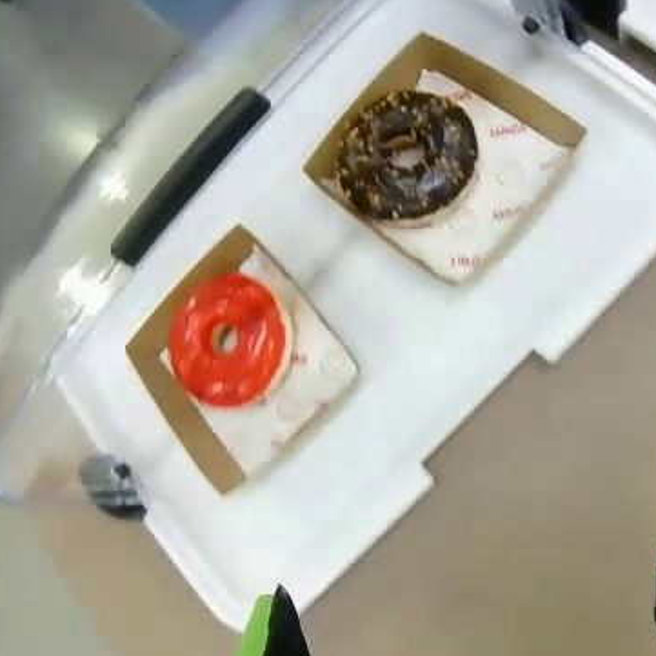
Turn the photo upside down with a half-turn. Is the red donut seen at (231, 329) then to the left or right of the dark sprinkled donut seen at (406, 160)?
right
Measuring distance in pixels from the image's bottom edge, which of the red donut seen at (231, 329) or the dark sprinkled donut seen at (406, 160) is farther?
the dark sprinkled donut
Tap the dark sprinkled donut seen at (406, 160) on its side farthest from the red donut seen at (231, 329). Does it scoot left or right as the camera sees it?
left
